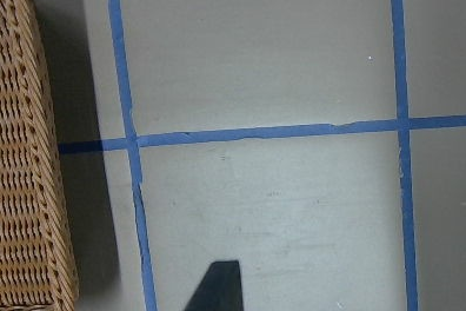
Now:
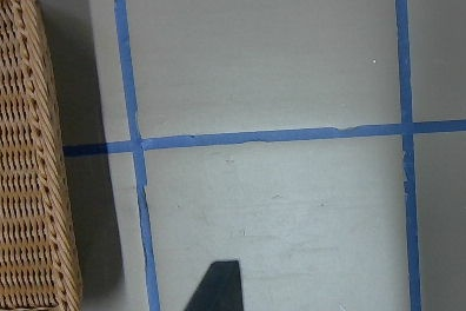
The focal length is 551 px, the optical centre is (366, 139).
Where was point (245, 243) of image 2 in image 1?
[241, 240]
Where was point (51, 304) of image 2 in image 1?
[47, 302]
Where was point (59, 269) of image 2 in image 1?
[54, 267]
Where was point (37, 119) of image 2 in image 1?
[30, 117]
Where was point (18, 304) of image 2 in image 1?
[14, 302]
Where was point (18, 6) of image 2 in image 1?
[10, 3]
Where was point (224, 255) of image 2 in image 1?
[221, 253]
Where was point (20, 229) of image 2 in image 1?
[15, 226]
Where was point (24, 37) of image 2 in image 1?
[17, 34]
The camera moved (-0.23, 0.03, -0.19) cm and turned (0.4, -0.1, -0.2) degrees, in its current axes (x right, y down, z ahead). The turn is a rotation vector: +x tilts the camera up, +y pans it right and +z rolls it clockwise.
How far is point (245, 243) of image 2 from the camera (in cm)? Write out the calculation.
Same point in image 1: (241, 240)
Lens distortion: small
Corrected for the turn = (241, 240) rotated by (-0.4, 0.1, 0.2) degrees = (241, 244)
Disparity in x = 241 − 245 = -4 px, too small to triangulate
Estimated depth ≈ 50.1 cm
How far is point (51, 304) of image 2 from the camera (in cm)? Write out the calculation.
Same point in image 1: (47, 302)
Lens distortion: small
Corrected for the turn = (47, 302) rotated by (-0.4, 0.1, 0.2) degrees = (47, 305)
Disparity in x = 47 − 51 = -4 px, too small to triangulate
Estimated depth ≈ 50.3 cm
